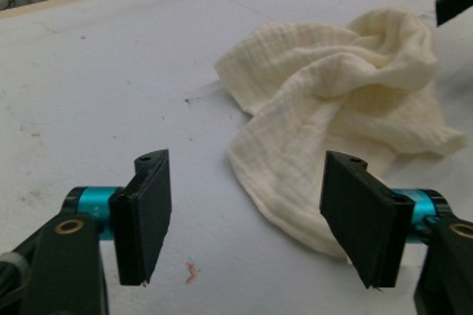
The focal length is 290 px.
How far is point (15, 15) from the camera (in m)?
0.330
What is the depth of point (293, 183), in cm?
17.3
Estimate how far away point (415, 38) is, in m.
0.187
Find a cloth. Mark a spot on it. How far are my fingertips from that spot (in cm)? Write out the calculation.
Where the fingertips would meet: pixel (245, 173), depth ~ 11.2 cm
Cloth: pixel (337, 110), depth ~ 19.6 cm
Forward = object depth - fingertip depth = 19.6 - 11.2 = 8.4 cm
Right of the fingertips ~ 7.2 cm
Down from the fingertips ~ -3.8 cm
Total distance = sqrt(forward**2 + right**2 + down**2) = sqrt(8.4**2 + 7.2**2 + (-3.8)**2) = 11.7 cm
